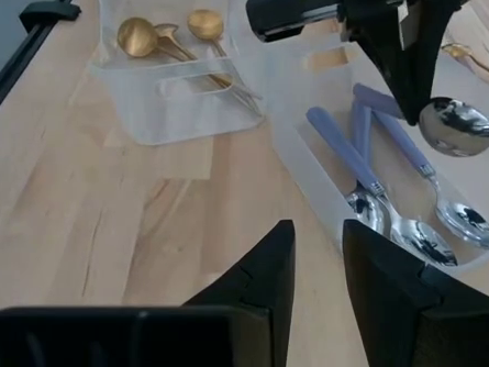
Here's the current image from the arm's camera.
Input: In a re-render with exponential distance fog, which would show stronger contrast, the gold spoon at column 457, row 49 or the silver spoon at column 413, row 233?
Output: The silver spoon
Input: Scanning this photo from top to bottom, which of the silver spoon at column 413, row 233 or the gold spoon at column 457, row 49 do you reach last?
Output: The silver spoon
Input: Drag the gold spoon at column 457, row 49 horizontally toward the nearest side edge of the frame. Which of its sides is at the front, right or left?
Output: Right
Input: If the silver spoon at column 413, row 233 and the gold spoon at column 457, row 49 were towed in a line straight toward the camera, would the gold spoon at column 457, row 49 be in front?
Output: No
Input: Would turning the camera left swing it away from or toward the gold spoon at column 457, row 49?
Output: Away from
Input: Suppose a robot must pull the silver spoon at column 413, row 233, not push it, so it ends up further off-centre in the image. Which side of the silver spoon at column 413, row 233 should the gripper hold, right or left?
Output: Right
